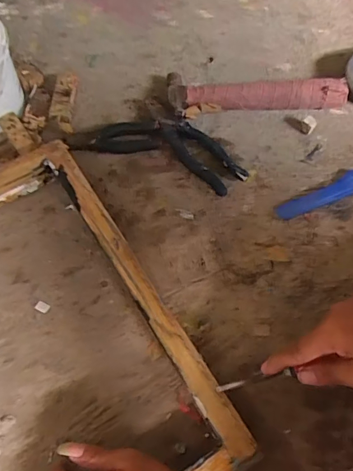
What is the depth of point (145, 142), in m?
0.586
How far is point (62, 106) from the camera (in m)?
0.610
